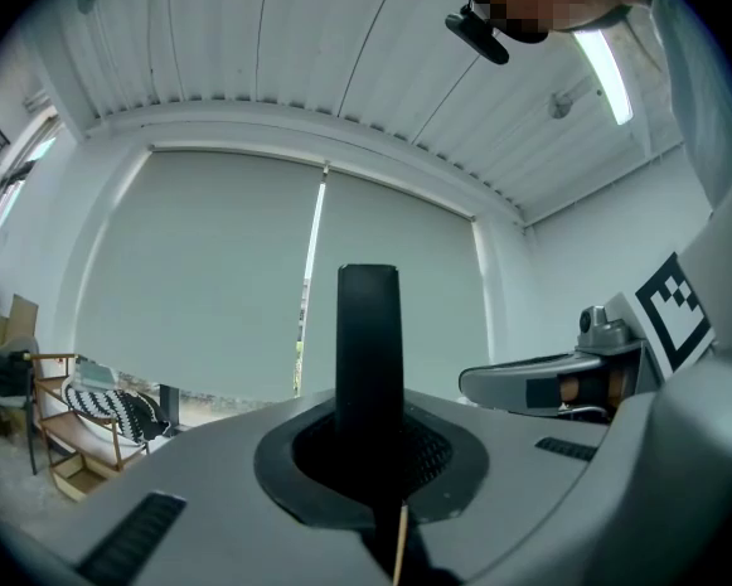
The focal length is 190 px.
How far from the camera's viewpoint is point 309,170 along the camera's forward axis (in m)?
1.45

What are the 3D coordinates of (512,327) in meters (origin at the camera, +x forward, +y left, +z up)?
(1.698, -1.526, -0.353)

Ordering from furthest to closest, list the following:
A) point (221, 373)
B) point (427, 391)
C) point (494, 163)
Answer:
1. point (494, 163)
2. point (427, 391)
3. point (221, 373)

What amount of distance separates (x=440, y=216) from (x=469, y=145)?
81.2cm

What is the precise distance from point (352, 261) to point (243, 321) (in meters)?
0.84

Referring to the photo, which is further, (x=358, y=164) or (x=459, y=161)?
(x=459, y=161)

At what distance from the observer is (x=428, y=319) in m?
1.54

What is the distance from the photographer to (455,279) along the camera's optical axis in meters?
1.77

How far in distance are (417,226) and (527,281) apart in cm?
168.9

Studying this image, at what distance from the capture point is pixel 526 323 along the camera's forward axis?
6.001 ft

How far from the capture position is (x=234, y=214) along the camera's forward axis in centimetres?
114.4

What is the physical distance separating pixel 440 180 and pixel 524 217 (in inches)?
65.69

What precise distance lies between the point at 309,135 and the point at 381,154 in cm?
66.4

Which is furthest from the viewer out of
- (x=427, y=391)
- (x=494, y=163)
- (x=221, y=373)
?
(x=494, y=163)

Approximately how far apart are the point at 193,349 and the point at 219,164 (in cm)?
145.0

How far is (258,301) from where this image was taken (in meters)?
1.10

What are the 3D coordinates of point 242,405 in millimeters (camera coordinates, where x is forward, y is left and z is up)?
(1047, 838, -767)

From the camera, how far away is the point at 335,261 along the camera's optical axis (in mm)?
1351

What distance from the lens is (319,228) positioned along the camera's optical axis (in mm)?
1363

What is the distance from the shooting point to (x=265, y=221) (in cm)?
122.1

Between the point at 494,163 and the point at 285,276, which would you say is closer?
the point at 285,276

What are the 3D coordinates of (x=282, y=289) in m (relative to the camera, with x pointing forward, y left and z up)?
(1.172, 0.538, 0.025)

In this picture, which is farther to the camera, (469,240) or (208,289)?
(469,240)
